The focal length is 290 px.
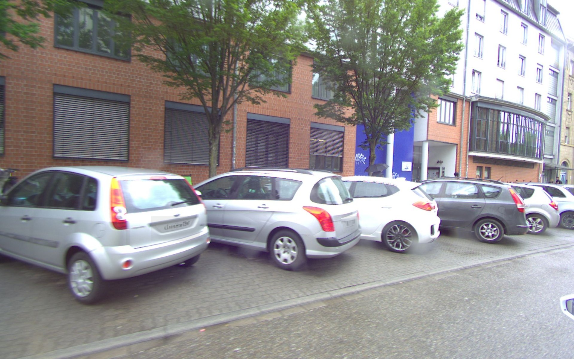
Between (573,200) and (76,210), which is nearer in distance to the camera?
(76,210)

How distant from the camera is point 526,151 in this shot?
1048 inches

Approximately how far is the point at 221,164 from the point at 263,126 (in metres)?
3.02

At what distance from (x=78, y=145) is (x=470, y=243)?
13.0 metres

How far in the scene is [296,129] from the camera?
1538 cm

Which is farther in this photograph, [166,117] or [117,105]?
[166,117]

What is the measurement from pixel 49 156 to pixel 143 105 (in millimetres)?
3608

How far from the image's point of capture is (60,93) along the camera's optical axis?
10477 mm

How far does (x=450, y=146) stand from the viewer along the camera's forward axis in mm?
22997

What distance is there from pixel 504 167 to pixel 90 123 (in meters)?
31.2

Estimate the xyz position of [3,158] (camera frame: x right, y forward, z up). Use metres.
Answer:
(-9.46, 9.74, 0.73)

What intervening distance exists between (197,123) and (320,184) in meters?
9.91

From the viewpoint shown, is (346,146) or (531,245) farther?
(346,146)

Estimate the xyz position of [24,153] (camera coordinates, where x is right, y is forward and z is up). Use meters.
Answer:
(-9.00, 9.99, 0.92)

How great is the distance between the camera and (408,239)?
5.93m

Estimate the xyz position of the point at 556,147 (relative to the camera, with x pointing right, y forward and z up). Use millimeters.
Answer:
(29028, 32010, 3609)

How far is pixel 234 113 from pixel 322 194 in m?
10.2

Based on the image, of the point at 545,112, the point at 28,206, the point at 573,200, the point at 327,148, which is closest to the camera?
the point at 28,206

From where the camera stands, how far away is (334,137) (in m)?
16.9

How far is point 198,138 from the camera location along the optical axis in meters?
13.0

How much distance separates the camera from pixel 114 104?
11.3m

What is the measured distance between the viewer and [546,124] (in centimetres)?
3144

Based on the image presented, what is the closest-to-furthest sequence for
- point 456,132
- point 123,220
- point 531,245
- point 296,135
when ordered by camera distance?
point 123,220 < point 531,245 < point 296,135 < point 456,132
